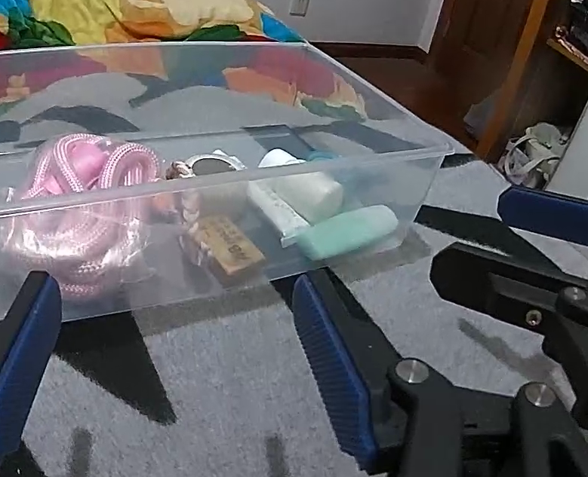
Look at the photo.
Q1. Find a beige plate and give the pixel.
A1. Not in this picture.

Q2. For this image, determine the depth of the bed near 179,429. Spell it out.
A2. Seven inches.

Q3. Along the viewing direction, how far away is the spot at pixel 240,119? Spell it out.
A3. Fourteen inches.

